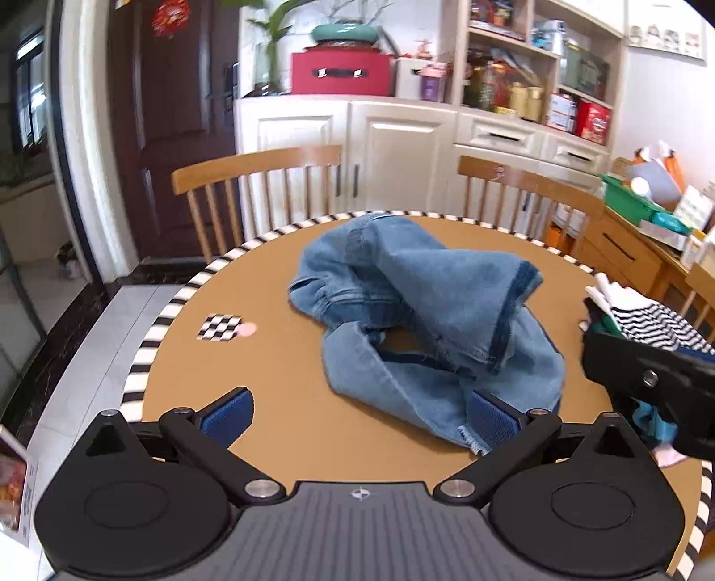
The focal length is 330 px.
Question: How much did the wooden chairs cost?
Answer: Can't tell from a photo.

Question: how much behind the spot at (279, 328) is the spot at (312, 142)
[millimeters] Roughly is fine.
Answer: 811

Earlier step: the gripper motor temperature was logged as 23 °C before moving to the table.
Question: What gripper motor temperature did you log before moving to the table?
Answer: The gripper motor temperature was logged as 23 °C.

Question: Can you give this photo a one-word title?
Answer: Laundry

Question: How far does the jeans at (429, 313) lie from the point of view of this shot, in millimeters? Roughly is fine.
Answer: 333

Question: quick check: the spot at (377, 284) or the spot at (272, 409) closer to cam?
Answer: spot at (272, 409)

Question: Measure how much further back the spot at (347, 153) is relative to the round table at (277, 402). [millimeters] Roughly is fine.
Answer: 940

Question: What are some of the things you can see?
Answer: Jeans, round table, wooden chairs, cabinets, dark door, plant, gripper

